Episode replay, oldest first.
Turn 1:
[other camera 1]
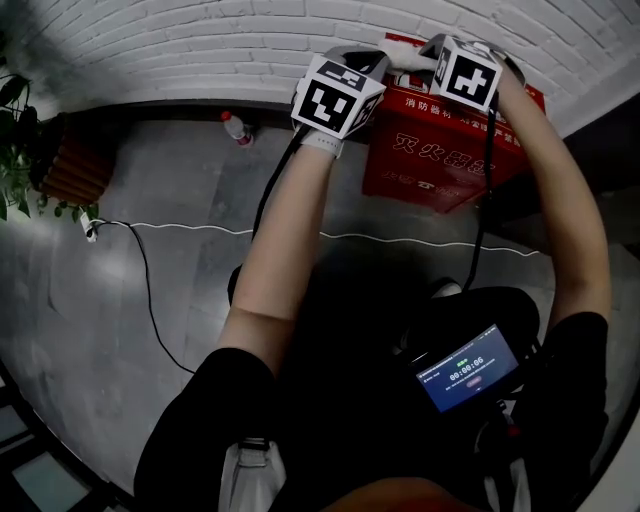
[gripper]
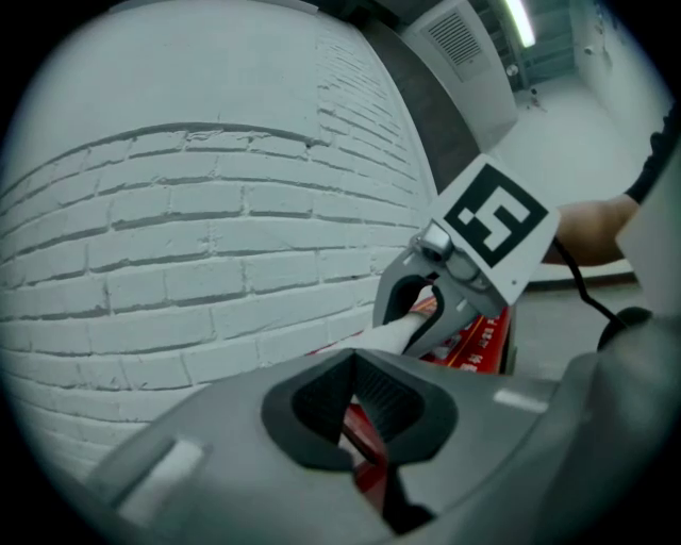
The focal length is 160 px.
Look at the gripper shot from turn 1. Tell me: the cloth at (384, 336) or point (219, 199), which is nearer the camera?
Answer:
The cloth at (384, 336).
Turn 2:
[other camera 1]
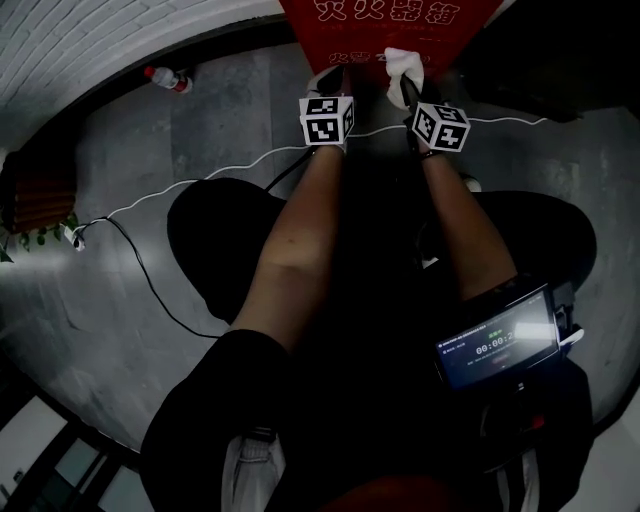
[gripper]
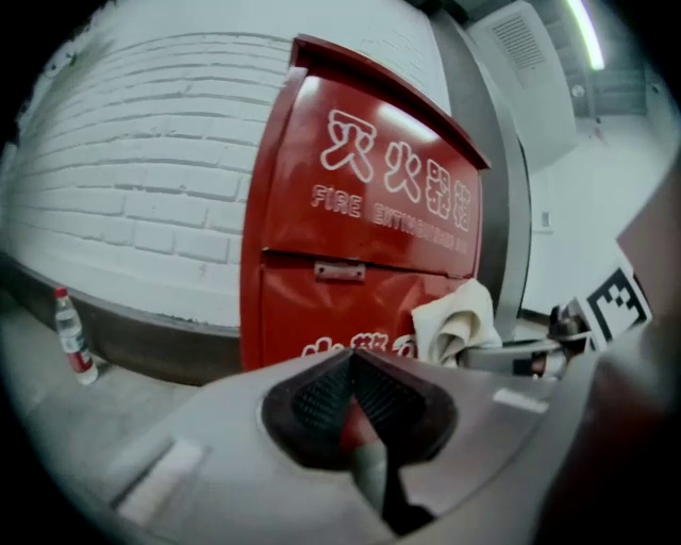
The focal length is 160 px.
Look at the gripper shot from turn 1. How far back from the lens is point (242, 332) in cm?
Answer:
About 21.4 centimetres.
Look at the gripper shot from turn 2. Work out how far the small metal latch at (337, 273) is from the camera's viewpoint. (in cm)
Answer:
About 13.3 centimetres.
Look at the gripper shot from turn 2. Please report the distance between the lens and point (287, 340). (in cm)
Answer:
About 12.4 centimetres.
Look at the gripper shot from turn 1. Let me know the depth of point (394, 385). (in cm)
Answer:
About 6.4 centimetres.
